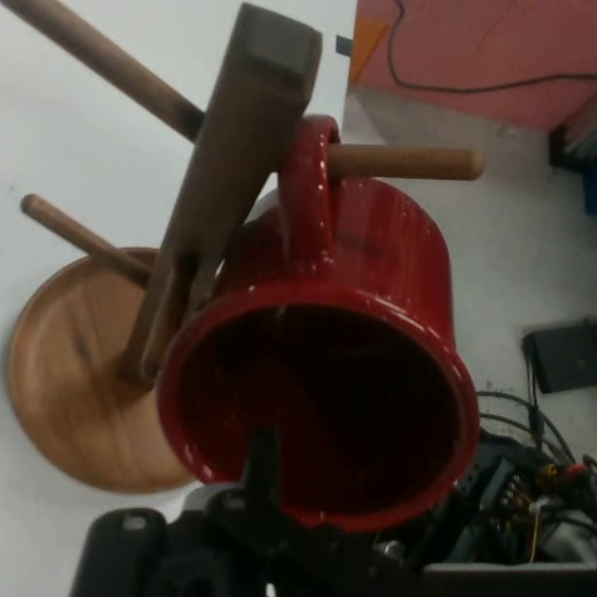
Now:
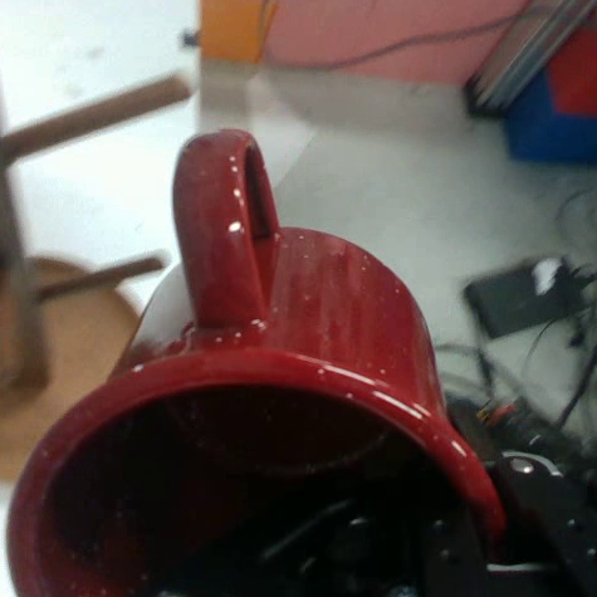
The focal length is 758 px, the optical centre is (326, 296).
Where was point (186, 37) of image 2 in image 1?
[338, 46]
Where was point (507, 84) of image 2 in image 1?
[596, 140]
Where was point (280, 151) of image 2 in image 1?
hidden
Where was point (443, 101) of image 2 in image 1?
[526, 146]
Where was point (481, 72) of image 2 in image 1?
[571, 123]
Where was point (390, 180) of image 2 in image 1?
[465, 216]
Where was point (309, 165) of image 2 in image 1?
hidden
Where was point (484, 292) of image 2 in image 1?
[543, 343]
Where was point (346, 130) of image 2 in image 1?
hidden
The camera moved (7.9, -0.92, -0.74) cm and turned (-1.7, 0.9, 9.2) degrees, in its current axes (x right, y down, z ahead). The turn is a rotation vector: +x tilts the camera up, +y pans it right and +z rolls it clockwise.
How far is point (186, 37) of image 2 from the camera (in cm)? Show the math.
Same point in image 1: (338, 46)
Lens distortion: small
With the camera's turn undone = (338, 46) rotated by (1.7, -0.9, -9.2) degrees = (284, 23)
Parallax in x = 284 - 186 = 98 px
Pixels from centre = 284 - 326 = -42 px
Depth = (focal length * move right - pixels from centre * move ahead) / parallax = (758 * 7.9 - (-42) * (-0.74)) / 98 = (5988.2 - 31.08) / 98 = 5957.12 / 98 = 60.8 cm
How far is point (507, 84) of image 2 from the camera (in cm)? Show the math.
Same point in image 1: (596, 140)
Lens distortion: small
With the camera's turn undone = (596, 140) rotated by (1.7, -0.9, -9.2) degrees = (554, 77)
Parallax in x = 554 - 507 = 47 px
Pixels from centre = 554 - 326 = 228 px
Depth = (focal length * move right - pixels from centre * move ahead) / parallax = (758 * 7.9 - 228 * (-0.74)) / 47 = (5988.2 - (-168.72)) / 47 = 6156.92 / 47 = 131.0 cm
